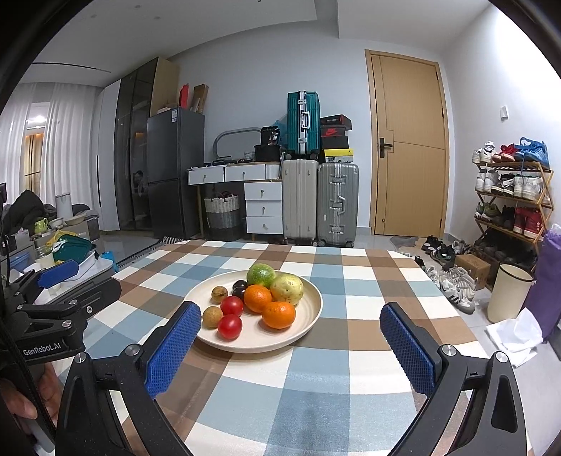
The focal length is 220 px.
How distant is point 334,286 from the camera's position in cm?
36.8

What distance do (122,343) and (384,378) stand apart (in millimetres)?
325

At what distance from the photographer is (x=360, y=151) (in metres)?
2.299

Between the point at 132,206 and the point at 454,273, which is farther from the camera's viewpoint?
the point at 132,206

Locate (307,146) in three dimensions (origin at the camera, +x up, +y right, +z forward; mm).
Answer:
(741, 236, 1885)

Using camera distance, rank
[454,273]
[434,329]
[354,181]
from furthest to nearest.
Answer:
[354,181] > [454,273] > [434,329]

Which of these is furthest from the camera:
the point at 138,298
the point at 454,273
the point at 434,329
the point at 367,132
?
the point at 367,132

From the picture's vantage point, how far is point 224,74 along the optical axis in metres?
2.297

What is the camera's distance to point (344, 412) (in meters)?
0.135

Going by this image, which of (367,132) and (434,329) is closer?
(434,329)

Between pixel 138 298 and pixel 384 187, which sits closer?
pixel 138 298

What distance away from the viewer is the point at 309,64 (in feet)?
6.970

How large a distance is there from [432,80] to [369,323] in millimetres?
3256

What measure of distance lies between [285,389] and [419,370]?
0.518 feet

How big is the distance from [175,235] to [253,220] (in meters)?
0.991

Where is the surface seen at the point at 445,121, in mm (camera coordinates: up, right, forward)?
(1431, 2087, 1964)

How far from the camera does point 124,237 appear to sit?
2495mm

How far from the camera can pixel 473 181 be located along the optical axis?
1.658 meters

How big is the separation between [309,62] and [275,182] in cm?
169.3

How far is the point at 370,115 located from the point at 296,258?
7.879ft

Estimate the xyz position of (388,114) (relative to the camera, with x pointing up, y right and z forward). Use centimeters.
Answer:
(138.4, 125.8, 212.6)

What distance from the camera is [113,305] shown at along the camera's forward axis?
0.933 feet

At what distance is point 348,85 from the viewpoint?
211.9cm
